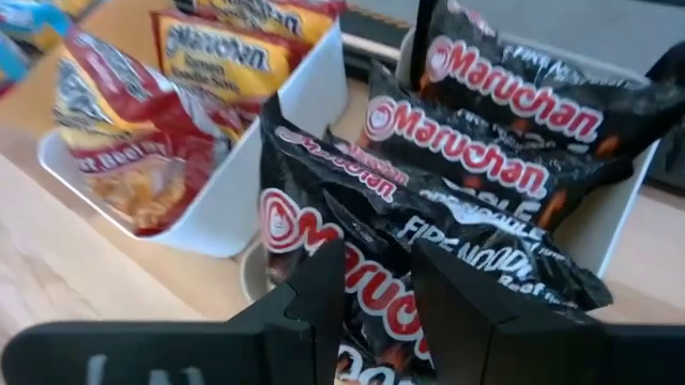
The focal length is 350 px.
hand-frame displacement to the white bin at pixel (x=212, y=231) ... Left by 94mm, then down by 42mm, then forward by 99mm.
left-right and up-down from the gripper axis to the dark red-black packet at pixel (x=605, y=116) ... Right by 111mm, then up by 34mm.
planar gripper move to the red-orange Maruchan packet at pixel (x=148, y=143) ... Left by 125mm, then up by 13mm.
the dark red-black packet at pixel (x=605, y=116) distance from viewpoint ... 161mm.
